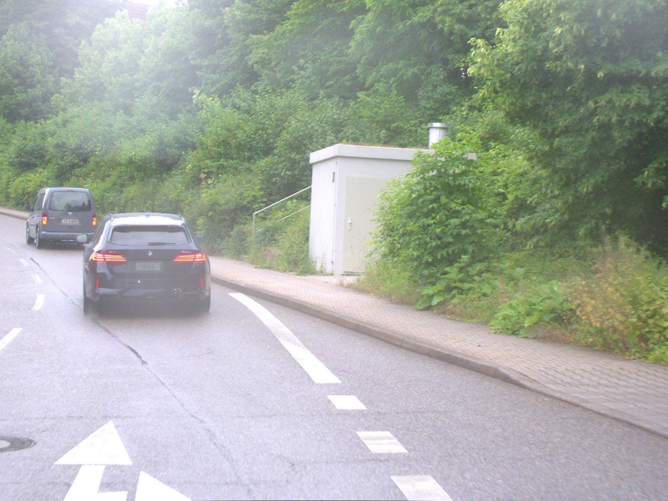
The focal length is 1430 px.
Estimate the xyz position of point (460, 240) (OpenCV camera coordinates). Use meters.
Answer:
(1.90, -0.15, 21.56)

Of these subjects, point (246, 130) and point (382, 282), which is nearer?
point (382, 282)

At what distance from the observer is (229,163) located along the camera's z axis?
4292 cm

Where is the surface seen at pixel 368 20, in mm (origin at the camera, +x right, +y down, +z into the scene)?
(954, -6443, 40315)

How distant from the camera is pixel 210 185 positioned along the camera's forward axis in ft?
143

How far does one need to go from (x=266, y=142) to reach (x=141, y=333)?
23.3m

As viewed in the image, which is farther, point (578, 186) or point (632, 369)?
point (578, 186)

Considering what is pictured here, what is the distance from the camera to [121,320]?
66.0 feet

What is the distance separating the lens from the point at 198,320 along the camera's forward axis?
20264 mm

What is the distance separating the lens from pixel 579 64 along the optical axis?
18196mm

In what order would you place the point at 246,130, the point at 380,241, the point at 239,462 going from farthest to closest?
the point at 246,130 > the point at 380,241 > the point at 239,462

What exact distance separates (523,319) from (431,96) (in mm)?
20554

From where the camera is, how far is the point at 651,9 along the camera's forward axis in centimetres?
1772

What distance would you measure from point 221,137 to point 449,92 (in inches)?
346

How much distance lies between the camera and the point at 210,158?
43.8 metres

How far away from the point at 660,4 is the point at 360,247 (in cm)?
1313

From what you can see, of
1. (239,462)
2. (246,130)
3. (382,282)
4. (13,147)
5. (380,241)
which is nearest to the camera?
(239,462)

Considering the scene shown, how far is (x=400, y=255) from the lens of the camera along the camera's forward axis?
84.0ft

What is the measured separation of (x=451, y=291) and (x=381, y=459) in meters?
11.7

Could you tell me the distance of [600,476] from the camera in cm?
900

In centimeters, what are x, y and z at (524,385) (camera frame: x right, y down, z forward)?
(180, 127, 1355)

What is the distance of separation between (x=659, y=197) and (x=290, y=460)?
12.7 meters

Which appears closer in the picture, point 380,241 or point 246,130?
point 380,241
